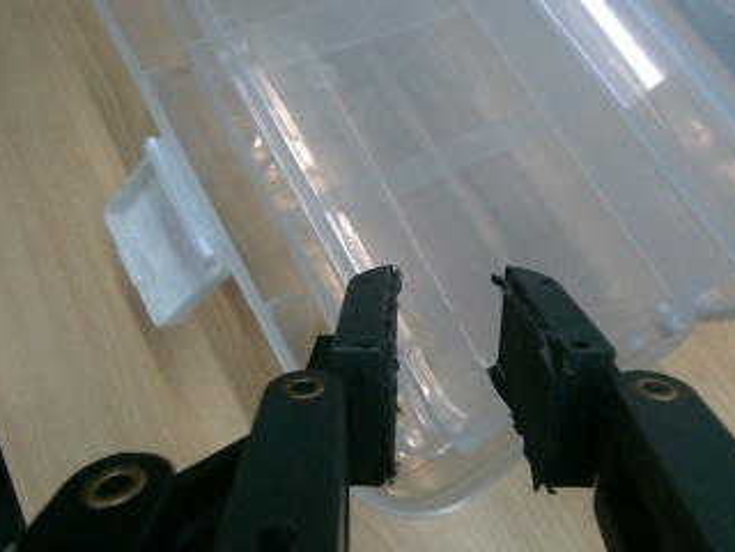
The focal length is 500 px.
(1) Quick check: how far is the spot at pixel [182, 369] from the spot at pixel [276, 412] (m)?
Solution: roughly 0.234 m
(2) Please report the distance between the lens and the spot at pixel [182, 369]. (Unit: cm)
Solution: roughly 28.2 cm
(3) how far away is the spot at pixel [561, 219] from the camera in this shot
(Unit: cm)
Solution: roughly 31.7 cm
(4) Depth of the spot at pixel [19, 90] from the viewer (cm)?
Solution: roughly 33.2 cm
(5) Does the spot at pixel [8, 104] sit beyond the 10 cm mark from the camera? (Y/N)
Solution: Y
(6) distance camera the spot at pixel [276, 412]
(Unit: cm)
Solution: roughly 6.8 cm
